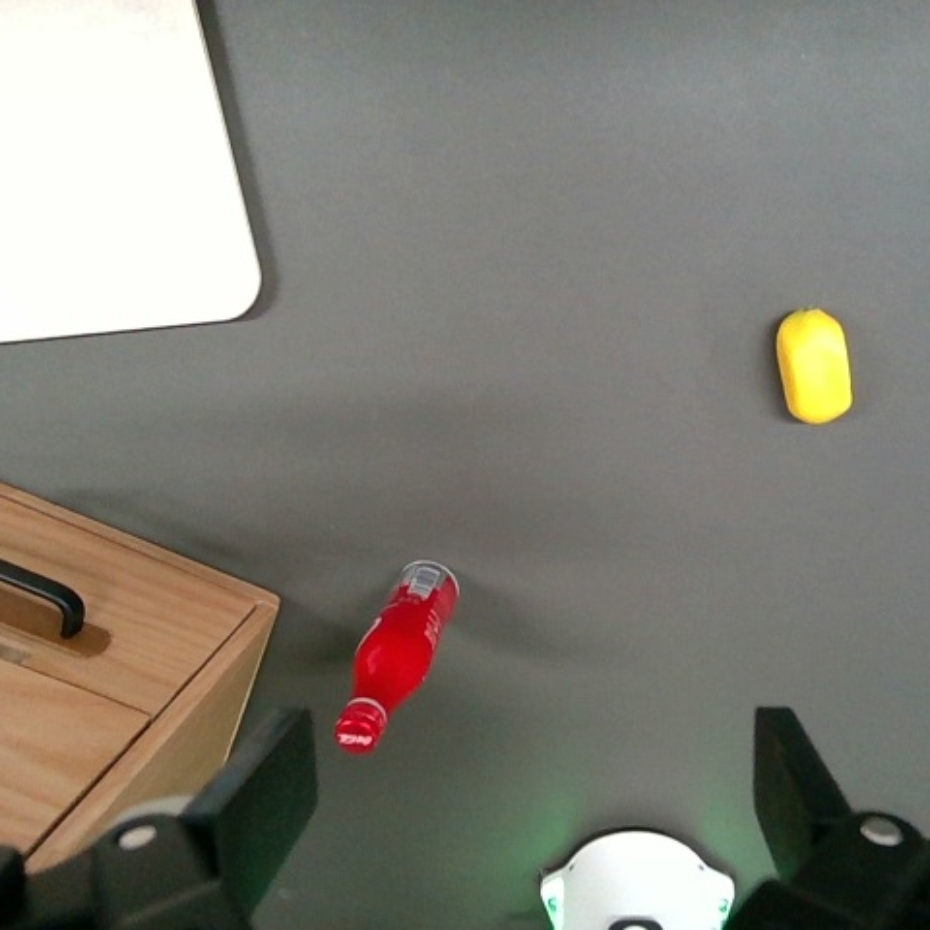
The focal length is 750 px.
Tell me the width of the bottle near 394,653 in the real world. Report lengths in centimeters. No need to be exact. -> 5 cm
